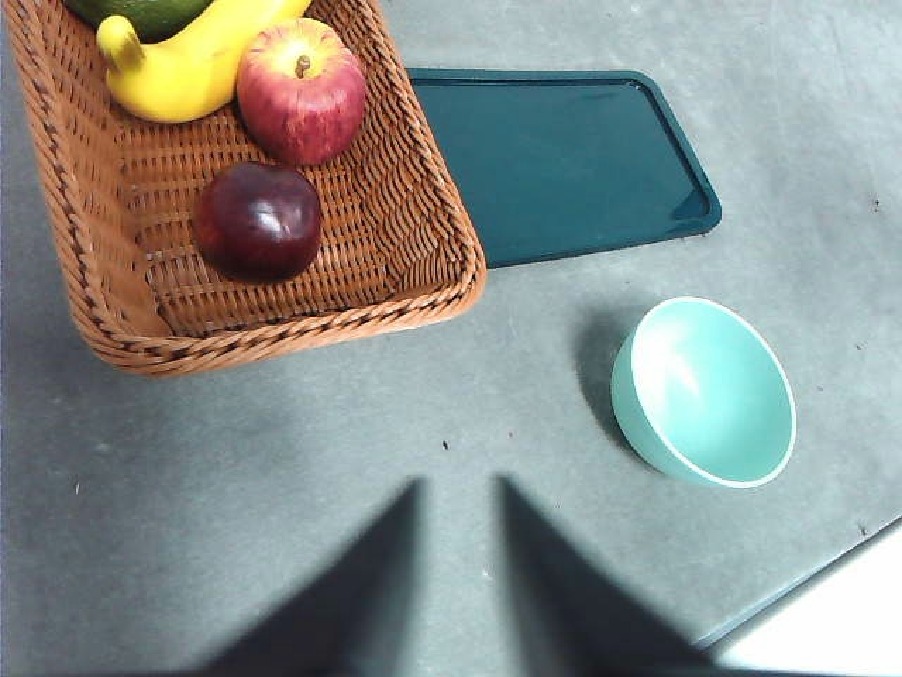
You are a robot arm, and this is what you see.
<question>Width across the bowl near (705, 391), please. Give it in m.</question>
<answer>Looks like 0.120 meters.</answer>
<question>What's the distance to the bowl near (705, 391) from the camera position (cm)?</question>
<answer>45.6 centimeters from the camera.</answer>
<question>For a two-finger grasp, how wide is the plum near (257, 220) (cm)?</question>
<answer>Something like 6.3 centimeters.</answer>
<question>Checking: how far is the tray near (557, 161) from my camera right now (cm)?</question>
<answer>The tray near (557, 161) sits about 49.2 centimeters away.</answer>
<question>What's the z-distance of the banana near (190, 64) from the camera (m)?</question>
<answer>Approximately 0.332 meters.</answer>
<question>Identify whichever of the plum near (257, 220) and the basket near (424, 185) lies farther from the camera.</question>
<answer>I'd go with the basket.</answer>
